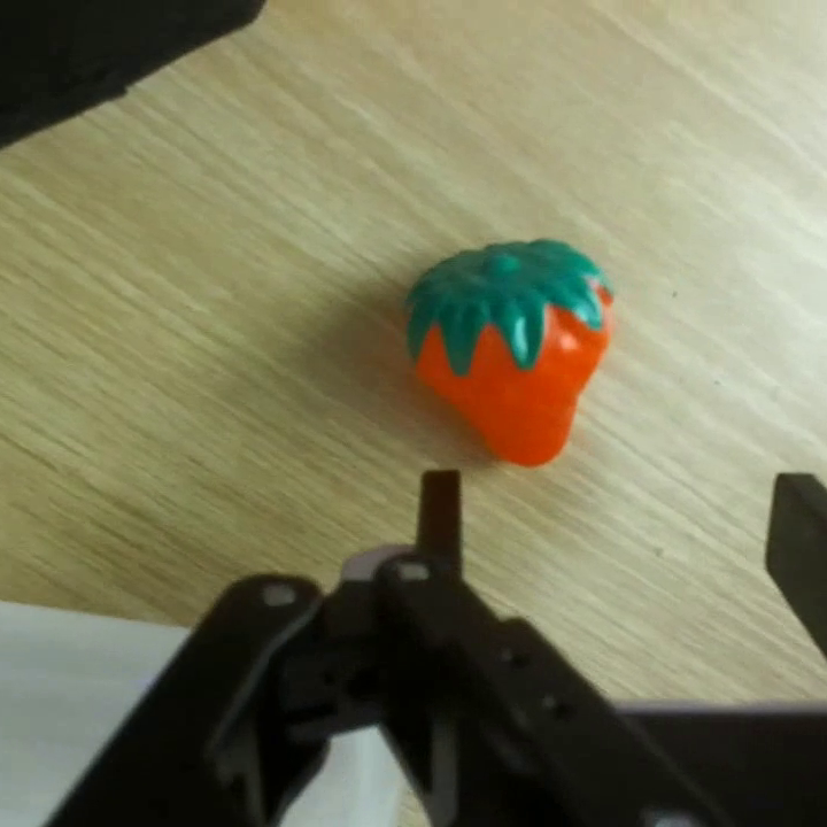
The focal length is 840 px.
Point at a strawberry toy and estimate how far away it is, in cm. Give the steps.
Location: (510, 356)
Opposite edges: (408, 295), (590, 377)
Size in the image = √((590 - 408)² + (377 - 295)²) = 200 px
Physical size ≈ 4.2 cm
Depth = focal length × physical size / size in the image = 840 × 4.2 / 200 = 17.6 cm
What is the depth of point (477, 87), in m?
0.199
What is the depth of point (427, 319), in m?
0.171
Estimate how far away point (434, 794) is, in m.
0.108
